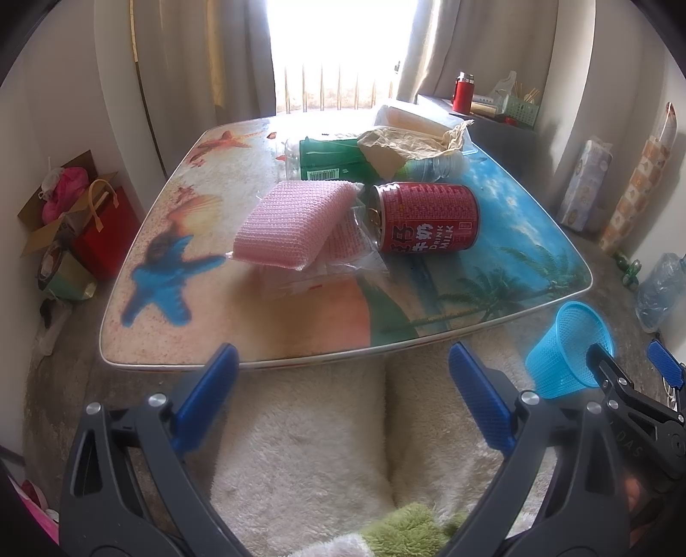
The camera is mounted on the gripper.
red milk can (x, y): (429, 217)
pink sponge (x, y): (292, 223)
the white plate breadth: no white plate in this image
